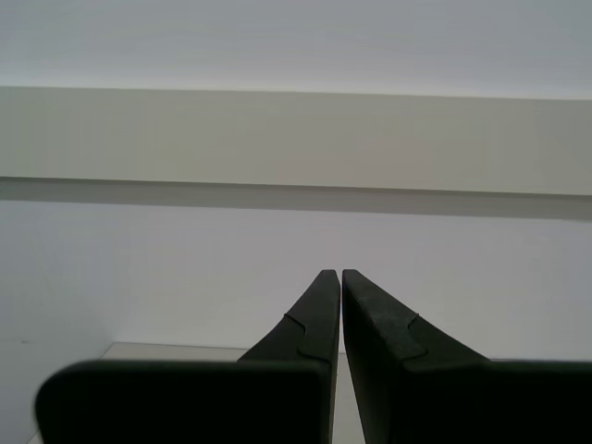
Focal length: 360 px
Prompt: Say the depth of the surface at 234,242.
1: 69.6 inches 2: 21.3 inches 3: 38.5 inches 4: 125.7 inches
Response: 2: 21.3 inches

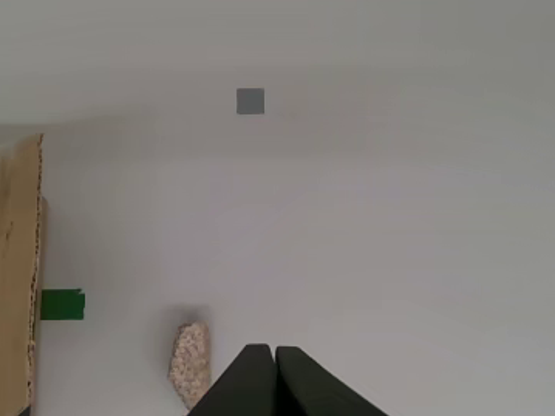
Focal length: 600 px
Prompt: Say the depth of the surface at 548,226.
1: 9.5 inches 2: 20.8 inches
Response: 2: 20.8 inches

